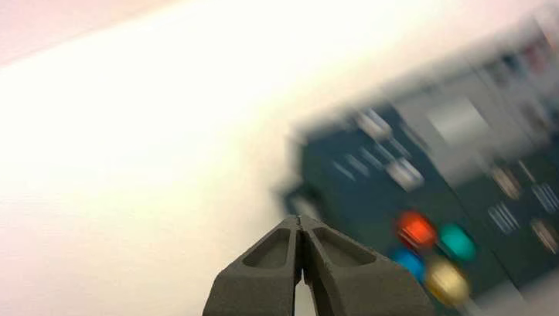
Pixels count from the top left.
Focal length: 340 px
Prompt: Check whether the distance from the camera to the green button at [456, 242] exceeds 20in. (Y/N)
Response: N

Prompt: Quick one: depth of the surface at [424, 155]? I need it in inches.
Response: It's 12.5in away.

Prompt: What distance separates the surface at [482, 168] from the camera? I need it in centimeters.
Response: Somewhere near 31.2cm.

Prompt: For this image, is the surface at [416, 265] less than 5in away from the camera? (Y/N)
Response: N

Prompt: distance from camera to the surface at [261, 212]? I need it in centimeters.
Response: Roughly 33.4cm from the viewpoint.

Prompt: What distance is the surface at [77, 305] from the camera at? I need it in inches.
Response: Close to 11.8in.

